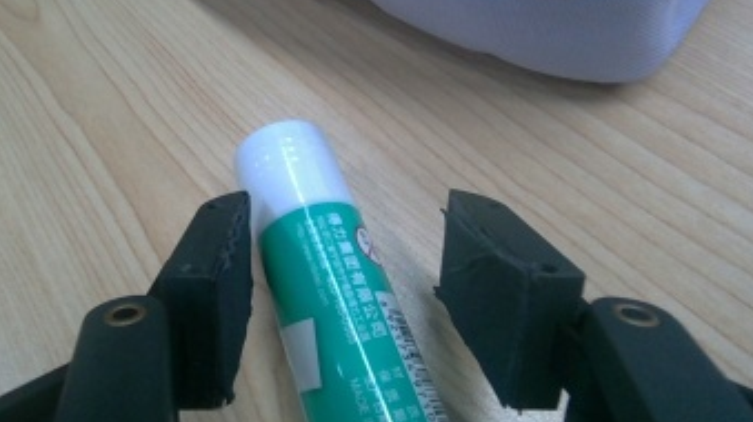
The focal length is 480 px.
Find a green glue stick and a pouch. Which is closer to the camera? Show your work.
Green glue stick: at (327, 300), depth ~ 8.1 cm
Pouch: at (527, 14), depth ~ 12.2 cm
Depths: 8.1 < 12.2
Closer to the camera: green glue stick
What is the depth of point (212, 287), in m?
0.069
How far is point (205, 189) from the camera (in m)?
0.139
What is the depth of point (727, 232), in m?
0.117
